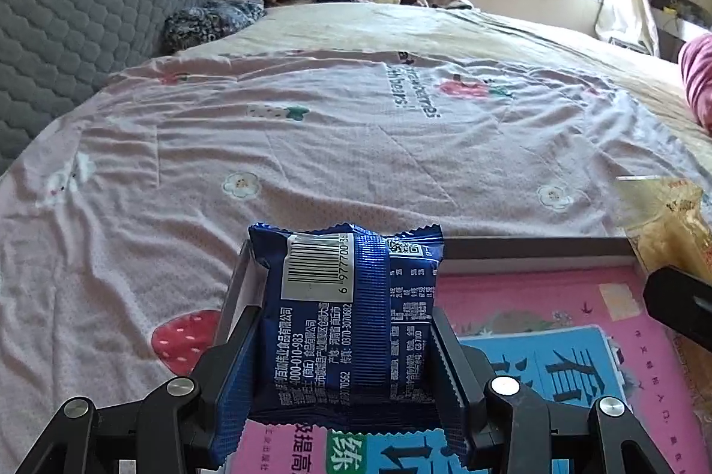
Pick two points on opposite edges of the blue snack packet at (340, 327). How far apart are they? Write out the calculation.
Actual span ≈ 5.0 cm
Edges: (260, 326), (429, 329)
Span in the image = √((429 - 260)² + (329 - 326)²) = 169 px
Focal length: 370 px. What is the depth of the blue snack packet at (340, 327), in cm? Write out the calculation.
Distance from the camera = focal length × actual span / span in the image = 370 × 5.0 / 169 = 10.9 cm
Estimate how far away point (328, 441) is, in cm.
16.1
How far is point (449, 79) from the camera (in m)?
0.518
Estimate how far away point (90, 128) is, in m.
0.409
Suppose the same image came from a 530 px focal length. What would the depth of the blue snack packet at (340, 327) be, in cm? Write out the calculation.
Distance from the camera = focal length × actual span / span in the image = 530 × 5.0 / 169 = 15.7 cm
